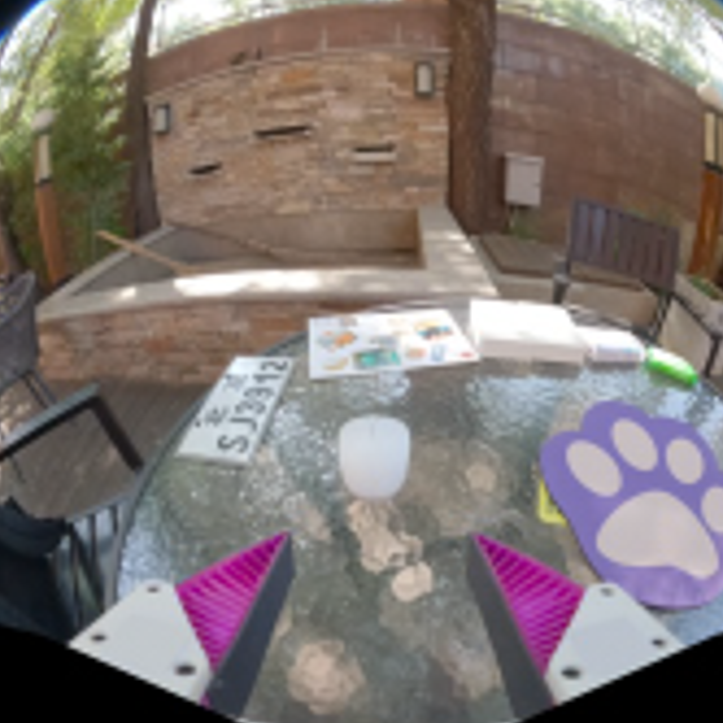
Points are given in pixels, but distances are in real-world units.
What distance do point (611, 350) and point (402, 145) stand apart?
2.768 meters

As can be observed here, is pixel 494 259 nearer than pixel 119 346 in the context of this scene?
No

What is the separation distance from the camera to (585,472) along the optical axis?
29.8 cm

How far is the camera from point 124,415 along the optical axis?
5.066ft

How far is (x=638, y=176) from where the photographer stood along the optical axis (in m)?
2.565

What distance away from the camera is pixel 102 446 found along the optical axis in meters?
1.376

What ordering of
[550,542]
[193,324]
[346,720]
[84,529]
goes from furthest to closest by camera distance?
[193,324]
[84,529]
[550,542]
[346,720]

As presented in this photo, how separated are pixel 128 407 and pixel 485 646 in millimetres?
1872

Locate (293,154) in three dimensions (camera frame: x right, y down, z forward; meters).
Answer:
(-0.565, -1.712, 2.766)

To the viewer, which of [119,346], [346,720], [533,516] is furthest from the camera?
[119,346]

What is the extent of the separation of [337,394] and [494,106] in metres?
3.265

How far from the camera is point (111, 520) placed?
1.946 ft

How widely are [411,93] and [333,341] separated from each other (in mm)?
2831

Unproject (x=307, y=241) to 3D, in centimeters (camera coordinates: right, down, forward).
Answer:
(-46.8, -102.9, 312.8)

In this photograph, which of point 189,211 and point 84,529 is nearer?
point 84,529

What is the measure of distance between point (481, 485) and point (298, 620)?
0.614 feet

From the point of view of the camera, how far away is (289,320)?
147.1 centimetres

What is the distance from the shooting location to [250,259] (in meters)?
3.134

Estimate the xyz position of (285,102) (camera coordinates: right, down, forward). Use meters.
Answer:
(-0.638, -2.127, 2.508)

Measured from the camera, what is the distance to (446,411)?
387mm

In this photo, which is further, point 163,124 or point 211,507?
point 163,124

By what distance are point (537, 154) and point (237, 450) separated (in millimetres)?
3464

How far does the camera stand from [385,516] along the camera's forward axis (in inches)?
11.17
